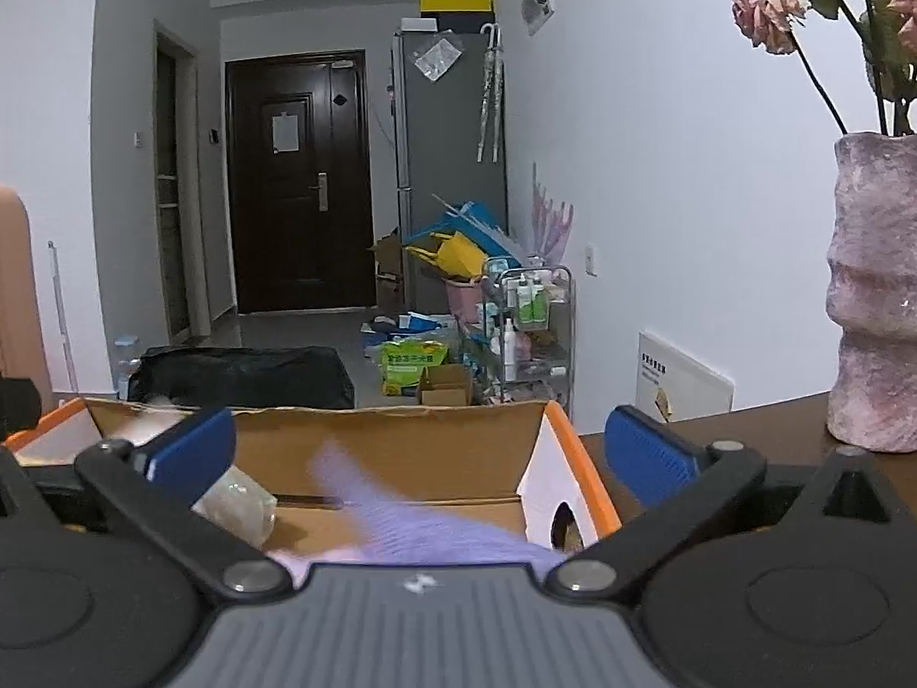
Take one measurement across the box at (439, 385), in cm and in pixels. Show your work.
Real span ≈ 20.6 cm
Edges: (418, 385), (472, 385)
Span in the image = 472 − 418 = 54 px
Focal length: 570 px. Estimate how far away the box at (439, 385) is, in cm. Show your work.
Depth = focal length × real span ÷ span in the image = 570 × 20.6 ÷ 54 = 217.4 cm
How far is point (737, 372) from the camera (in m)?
0.913
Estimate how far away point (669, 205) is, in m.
1.168
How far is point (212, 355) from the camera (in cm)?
115.6
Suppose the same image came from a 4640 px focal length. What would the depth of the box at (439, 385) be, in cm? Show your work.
Depth = focal length × real span ÷ span in the image = 4640 × 20.6 ÷ 54 = 1770.1 cm
